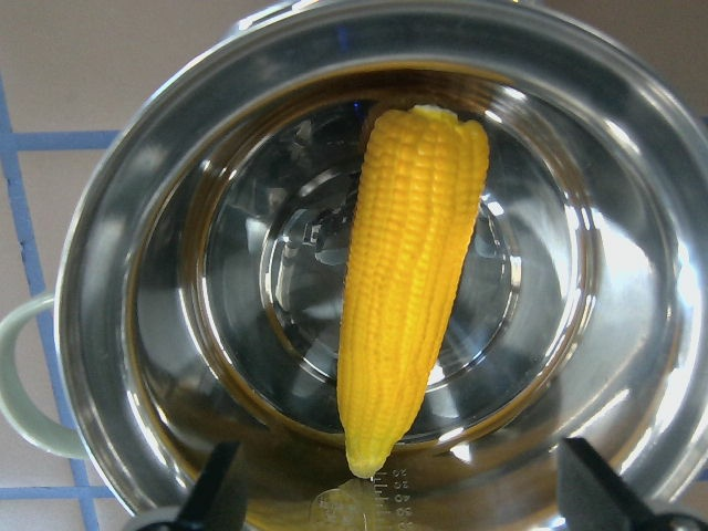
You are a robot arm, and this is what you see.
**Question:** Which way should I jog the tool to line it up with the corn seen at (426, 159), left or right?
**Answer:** right

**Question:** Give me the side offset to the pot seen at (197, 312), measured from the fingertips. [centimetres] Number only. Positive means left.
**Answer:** +8.6

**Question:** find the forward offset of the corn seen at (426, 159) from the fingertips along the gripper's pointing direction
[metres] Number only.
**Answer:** 0.040

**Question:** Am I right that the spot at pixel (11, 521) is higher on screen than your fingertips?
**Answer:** no

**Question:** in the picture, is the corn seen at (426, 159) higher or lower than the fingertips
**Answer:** higher

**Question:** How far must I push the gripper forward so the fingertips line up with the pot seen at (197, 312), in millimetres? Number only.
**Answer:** 79

